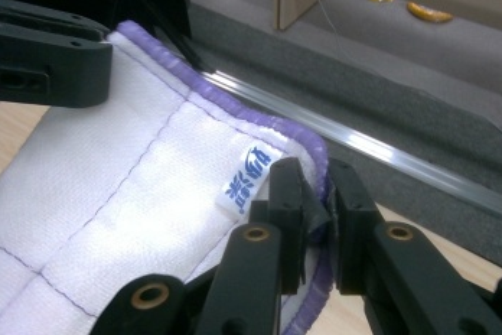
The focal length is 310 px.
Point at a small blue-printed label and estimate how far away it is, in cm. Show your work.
Location: (240, 189)
Opposite edges: (229, 209), (266, 146)
Apparent size = sqrt((266 - 229)**2 + (209 - 146)**2) = 73 px
Physical size ~ 2.3 cm
Depth = focal length * physical size / apparent size = 310 * 2.3 / 73 = 9.8 cm
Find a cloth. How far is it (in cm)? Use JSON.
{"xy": [100, 212], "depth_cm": 10.2}
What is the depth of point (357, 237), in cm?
7.2
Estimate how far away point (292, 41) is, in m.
1.554
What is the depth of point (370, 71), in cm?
144.5
